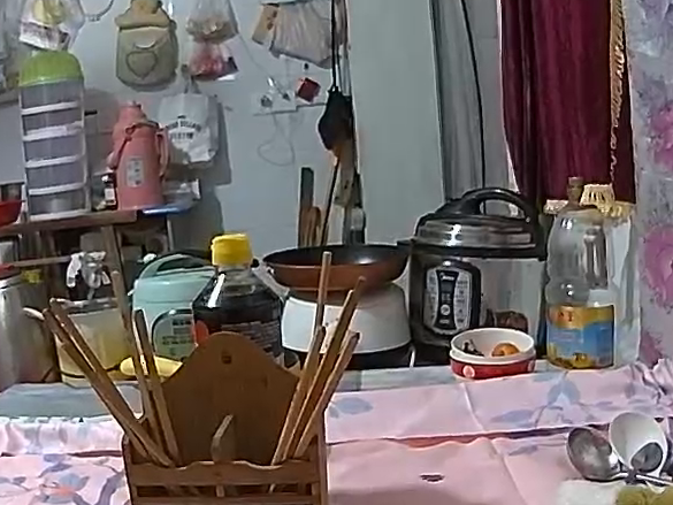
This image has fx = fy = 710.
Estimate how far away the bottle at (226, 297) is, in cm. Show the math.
Physical size ≈ 6.8 cm
Edge pixels: (198, 297), (278, 297)
Size in pixels = 278 - 198 = 80 px
Depth = focal length × physical size / size in pixels = 710 × 6.8 / 80 = 60.4 cm
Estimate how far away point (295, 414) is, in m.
0.480
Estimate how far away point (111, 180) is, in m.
2.447
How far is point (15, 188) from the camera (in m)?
2.328
